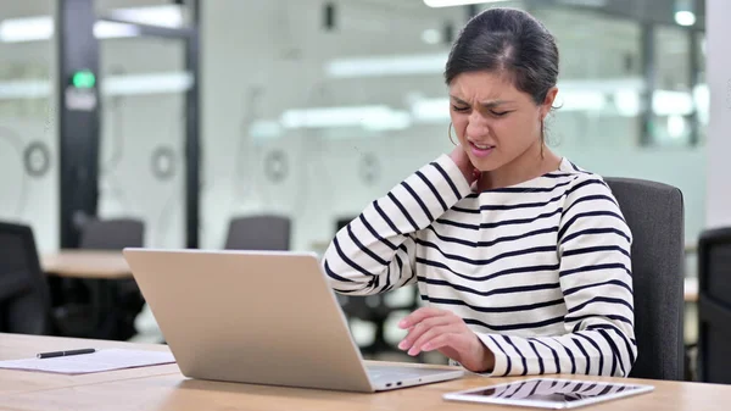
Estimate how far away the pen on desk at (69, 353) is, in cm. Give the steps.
Edge pixels: (36, 356), (96, 350)
Physical span ≈ 9.9 cm
Span in pixels = √((96 − 36)² + (356 − 350)²) = 60 px
Focal length ≈ 1110 px
Distance = focal length × physical span ÷ span in pixels = 1110 × 9.9 ÷ 60 = 183.2 cm
